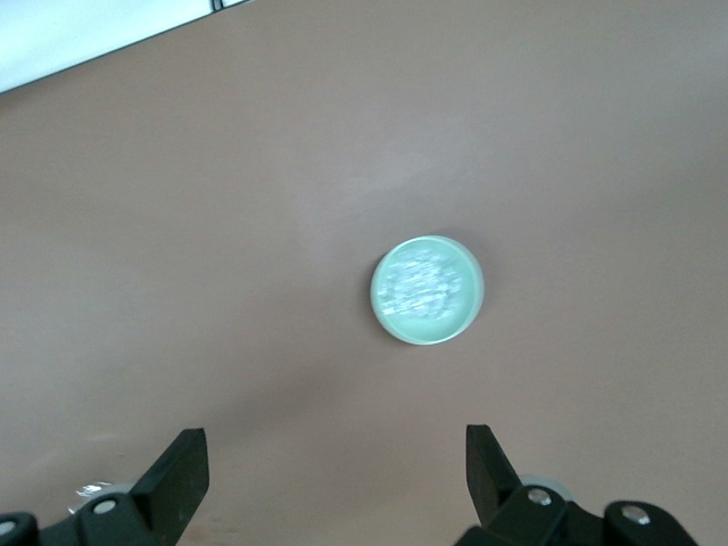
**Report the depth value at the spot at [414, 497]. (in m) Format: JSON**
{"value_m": 0.622}

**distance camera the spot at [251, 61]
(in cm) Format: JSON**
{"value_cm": 55.9}

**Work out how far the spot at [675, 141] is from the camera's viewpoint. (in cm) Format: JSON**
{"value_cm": 60.4}

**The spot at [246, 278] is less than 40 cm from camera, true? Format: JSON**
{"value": false}

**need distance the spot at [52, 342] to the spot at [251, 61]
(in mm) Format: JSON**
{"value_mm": 449}

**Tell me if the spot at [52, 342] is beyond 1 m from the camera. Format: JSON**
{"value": false}

